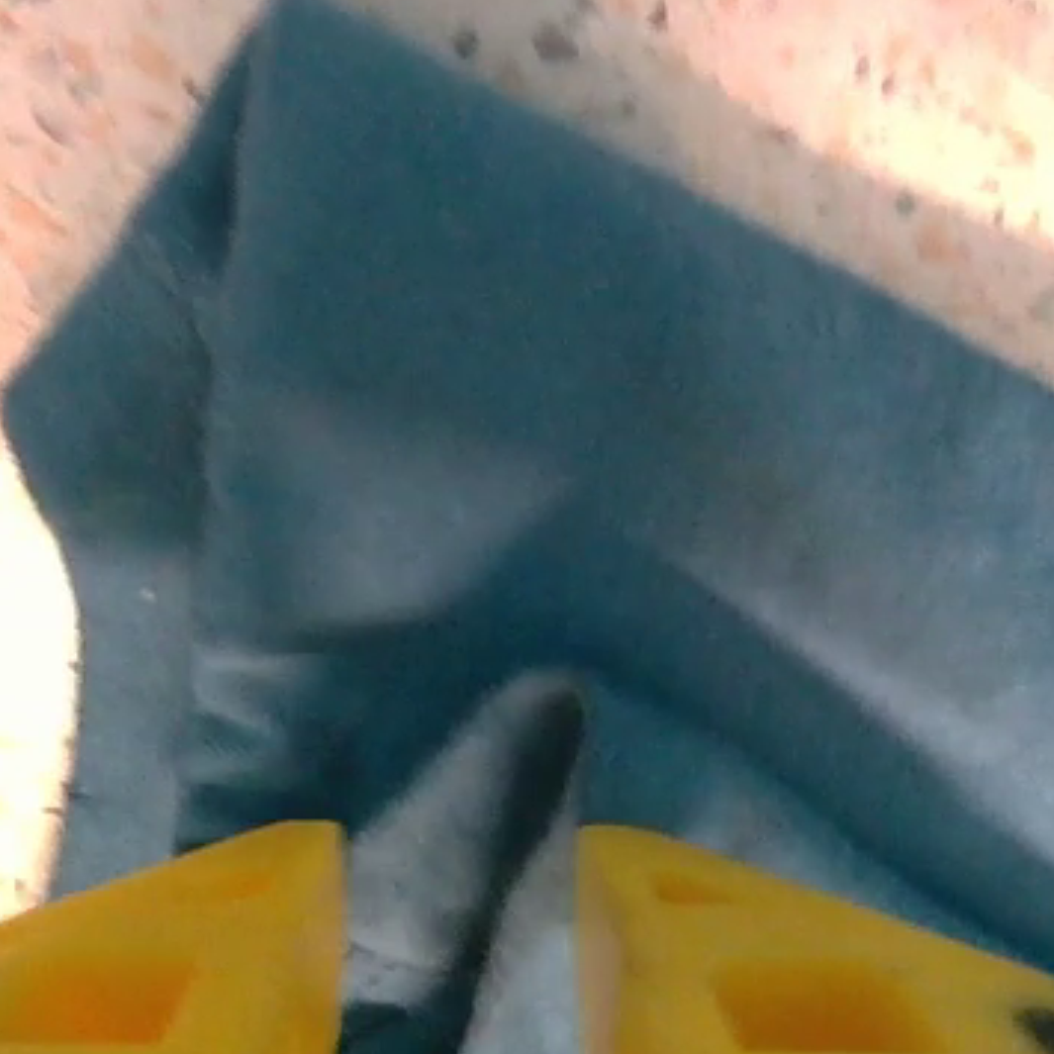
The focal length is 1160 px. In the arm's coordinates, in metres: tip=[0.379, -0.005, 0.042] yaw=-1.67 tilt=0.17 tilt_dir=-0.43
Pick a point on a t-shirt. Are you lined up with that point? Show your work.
T-shirt: pixel (740, 521)
Where the gripper would land: (447, 742)
Offset right in the image ≈ 0.027 m
Offset up in the image ≈ 0.023 m
Image right, in the arm's axes = (cos(yaw), sin(yaw)) = (cos(-1.67), sin(-1.67)) = (-0.099, -0.995)
Image up, in the arm's axes = (-sin(yaw), cos(yaw)) = (0.995, -0.099)
Move = offset right × image right + offset up × image up = 0.027 × (-0.099, -0.995) + 0.023 × (0.995, -0.099) = (0.020, -0.029) m
Goal = tip + move = (0.379, -0.005) + (0.020, -0.029) = (0.399, -0.034) m
Length of the move = √(0.020² + (-0.029)²) = 0.035 m
Lined up (within 0.02 m)? 0.035 ≥ 0.02, so no
